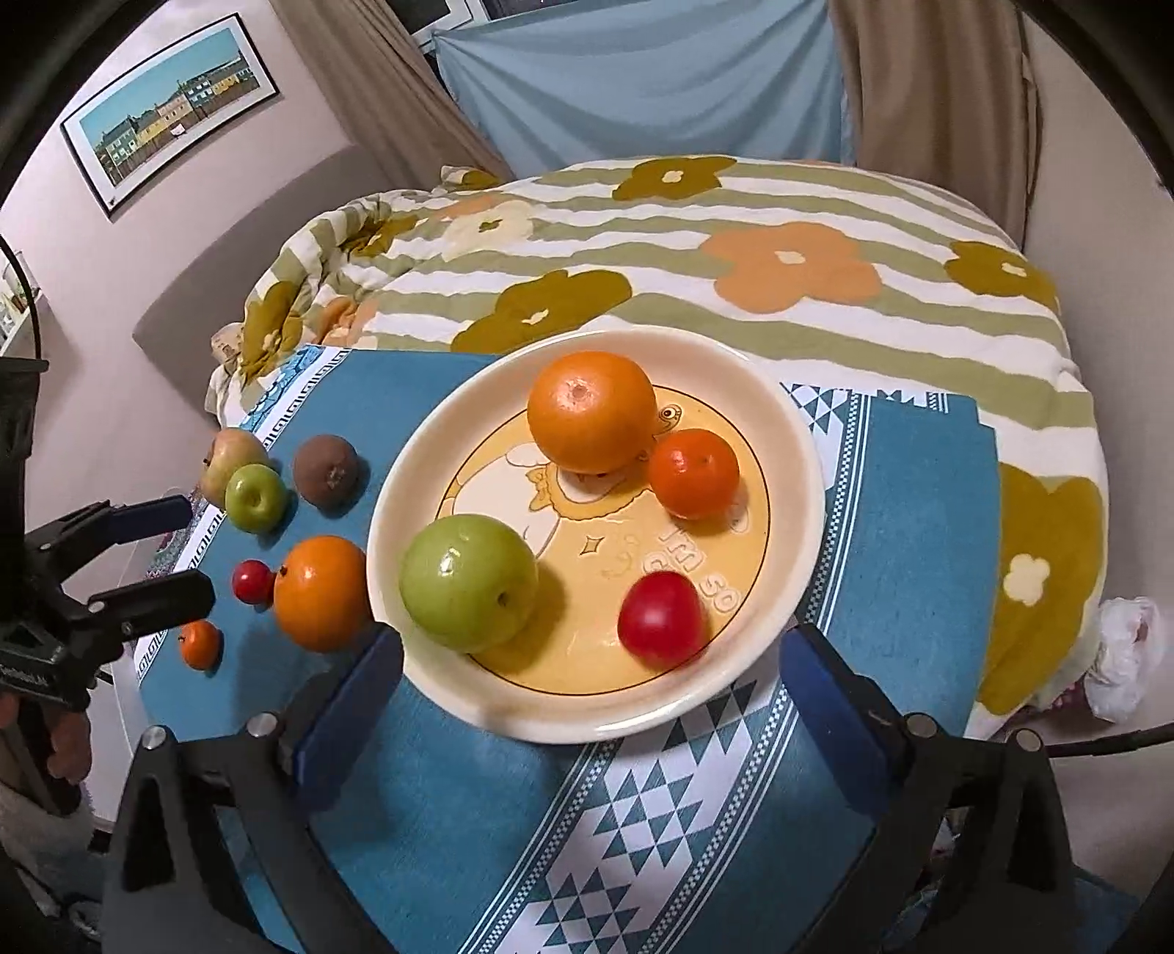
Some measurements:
Does the green apple at x=467, y=571 surpass 2.2 cm in width?
=> yes
Quick one: is the red tomato-like fruit at x=662, y=614 under 1 cm wide?
=> no
What's the distance to the flowered blanket at x=858, y=279 from the camera position (centimeters)? Reply in plain English.
=> It's about 50.7 cm away.
How far into the scene is the cream plate at x=564, y=680, counting from the camera (centimeters)? Reply in plain English.
=> The cream plate at x=564, y=680 sits about 16.6 cm away.
